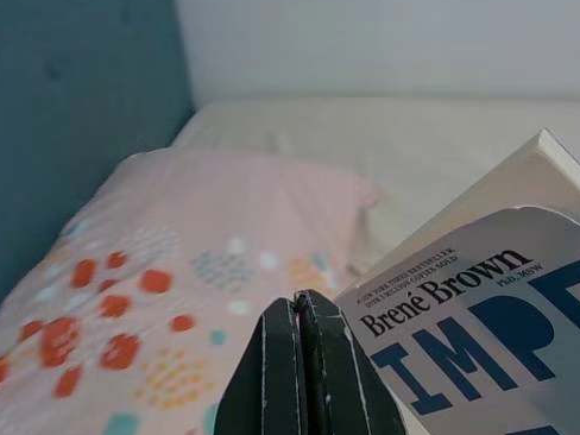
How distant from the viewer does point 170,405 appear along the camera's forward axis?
35.2cm

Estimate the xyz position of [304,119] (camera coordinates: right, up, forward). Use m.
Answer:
(0.027, 0.186, 0.927)

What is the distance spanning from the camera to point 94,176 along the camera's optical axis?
65.8cm

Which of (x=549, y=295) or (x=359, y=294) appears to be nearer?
(x=549, y=295)

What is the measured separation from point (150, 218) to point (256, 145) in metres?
0.37

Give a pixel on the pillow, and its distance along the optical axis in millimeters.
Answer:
[106,338], 399 millimeters

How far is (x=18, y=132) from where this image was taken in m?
0.50

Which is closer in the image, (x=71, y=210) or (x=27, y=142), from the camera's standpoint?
(x=27, y=142)

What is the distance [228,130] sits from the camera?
91.6cm

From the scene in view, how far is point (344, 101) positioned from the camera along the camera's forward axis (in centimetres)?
97.4

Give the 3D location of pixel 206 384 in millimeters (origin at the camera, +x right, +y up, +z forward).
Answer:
(-65, -129, 369)

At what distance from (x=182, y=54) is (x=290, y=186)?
0.48m

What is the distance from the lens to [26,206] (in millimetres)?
524

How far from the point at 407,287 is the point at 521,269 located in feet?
0.13

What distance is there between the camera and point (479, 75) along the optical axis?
946 millimetres

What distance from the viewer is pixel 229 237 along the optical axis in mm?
509

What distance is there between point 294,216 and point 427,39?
1.771 ft

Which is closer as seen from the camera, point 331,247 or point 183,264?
point 183,264
